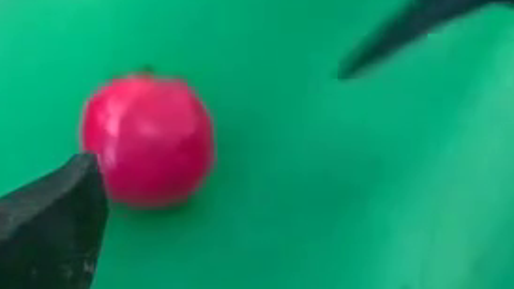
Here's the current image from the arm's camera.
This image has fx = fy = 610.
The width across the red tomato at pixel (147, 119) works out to 6.3 cm.
